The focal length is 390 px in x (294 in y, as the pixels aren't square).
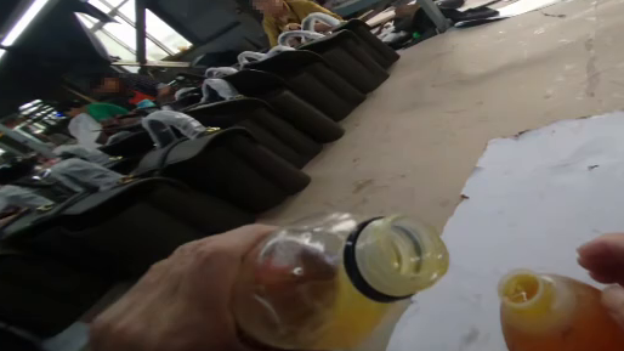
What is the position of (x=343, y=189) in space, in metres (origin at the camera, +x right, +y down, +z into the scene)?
(0.047, 0.025, 0.552)

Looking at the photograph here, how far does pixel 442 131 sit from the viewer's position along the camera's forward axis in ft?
1.707

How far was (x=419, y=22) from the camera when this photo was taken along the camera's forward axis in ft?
3.068

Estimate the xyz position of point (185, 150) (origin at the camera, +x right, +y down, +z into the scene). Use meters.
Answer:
(-0.154, -0.050, 0.603)

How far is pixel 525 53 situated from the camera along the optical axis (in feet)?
1.776

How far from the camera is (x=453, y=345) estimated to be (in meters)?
0.265

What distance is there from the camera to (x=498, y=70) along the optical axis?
555 millimetres

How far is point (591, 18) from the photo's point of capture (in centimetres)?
48.8

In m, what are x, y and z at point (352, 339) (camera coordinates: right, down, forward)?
(0.036, 0.160, 0.330)

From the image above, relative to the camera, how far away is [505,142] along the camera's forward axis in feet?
1.310

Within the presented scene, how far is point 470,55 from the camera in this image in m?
0.664

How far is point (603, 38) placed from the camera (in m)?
0.425
